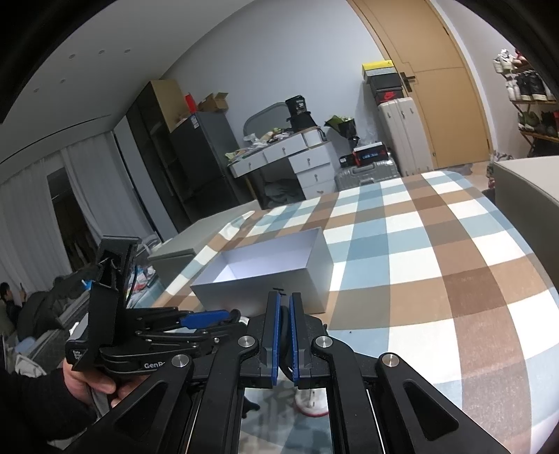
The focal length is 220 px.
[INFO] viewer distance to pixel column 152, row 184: 256 centimeters
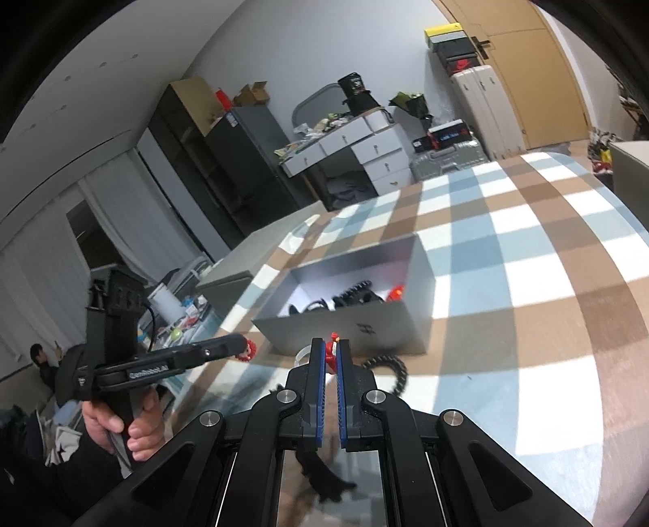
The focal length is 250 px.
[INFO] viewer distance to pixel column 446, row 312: 22 centimeters
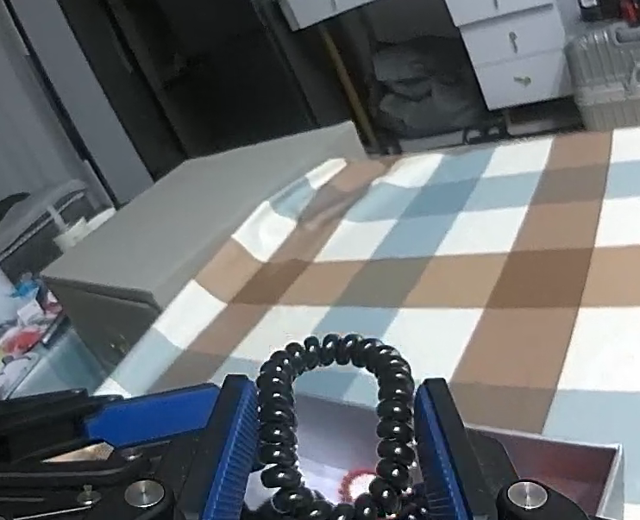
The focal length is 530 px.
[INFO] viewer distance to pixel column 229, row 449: 9 centimeters
